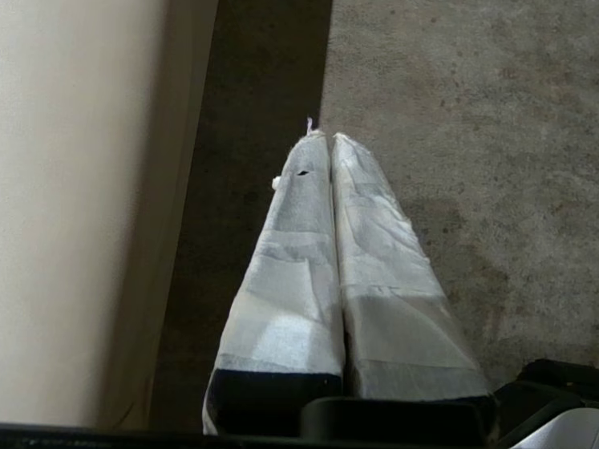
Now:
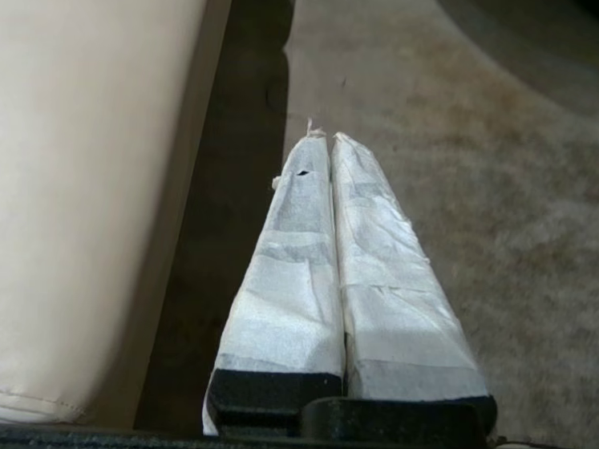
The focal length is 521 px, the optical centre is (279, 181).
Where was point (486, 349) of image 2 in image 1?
[567, 229]
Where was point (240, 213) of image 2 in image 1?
[280, 58]
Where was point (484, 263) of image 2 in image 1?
[582, 124]
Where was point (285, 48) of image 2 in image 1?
out of view
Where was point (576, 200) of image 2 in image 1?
out of view
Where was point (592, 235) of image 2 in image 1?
out of view
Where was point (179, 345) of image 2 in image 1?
[210, 221]
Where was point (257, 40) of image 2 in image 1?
out of view
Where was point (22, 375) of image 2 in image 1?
out of view
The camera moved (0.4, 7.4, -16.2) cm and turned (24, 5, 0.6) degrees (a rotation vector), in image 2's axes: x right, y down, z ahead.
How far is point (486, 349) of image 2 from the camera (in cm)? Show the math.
Match in image 1: (567, 229)
Lens distortion: small
Corrected for the turn = (567, 229) rotated by (-24, -5, -0.6) degrees = (545, 461)
Parallax in y = 461 − 349 = 112 px
Pixels from centre = 461 − 181 = 280 px
Depth = (focal length × move down − pixels from centre × move ahead) / parallax = (521 × 7.4 − 280 × (-16.2)) / 112 = (3855.4 − (-4536)) / 112 = 8391.4 / 112 = 74.9 cm
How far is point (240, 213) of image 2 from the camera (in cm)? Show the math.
Match in image 1: (280, 58)
Lens distortion: small
Corrected for the turn = (280, 58) rotated by (-24, -5, -0.6) degrees = (234, 280)
Parallax in y = 280 − 213 = 67 px
Pixels from centre = 280 − 181 = 99 px
Depth = (focal length × move down − pixels from centre × move ahead) / parallax = (521 × 7.4 − 99 × (-16.2)) / 67 = (3855.4 − (-1603.8)) / 67 = 5459.2 / 67 = 81.5 cm
